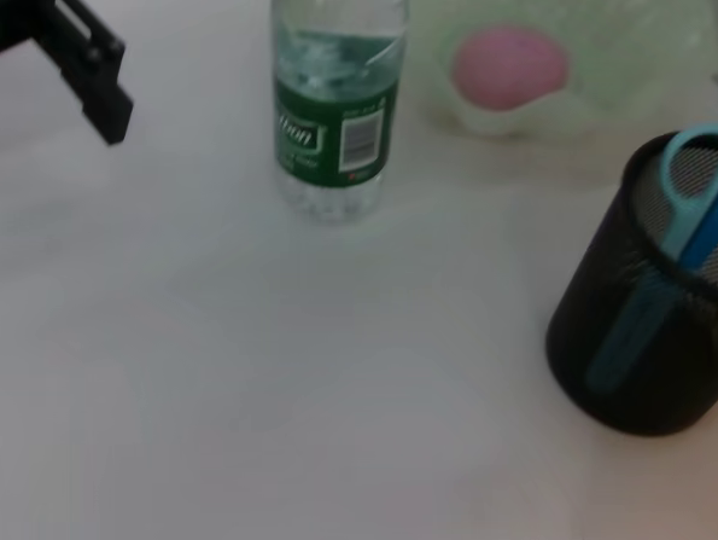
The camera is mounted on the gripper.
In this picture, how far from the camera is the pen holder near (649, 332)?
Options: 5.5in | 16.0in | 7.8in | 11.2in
11.2in
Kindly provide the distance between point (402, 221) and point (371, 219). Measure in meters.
0.017m.
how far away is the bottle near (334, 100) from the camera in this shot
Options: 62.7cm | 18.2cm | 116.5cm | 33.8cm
33.8cm
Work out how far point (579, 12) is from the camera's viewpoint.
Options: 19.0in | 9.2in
19.0in
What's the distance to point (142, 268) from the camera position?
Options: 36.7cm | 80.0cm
36.7cm
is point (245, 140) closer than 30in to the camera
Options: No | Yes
Yes
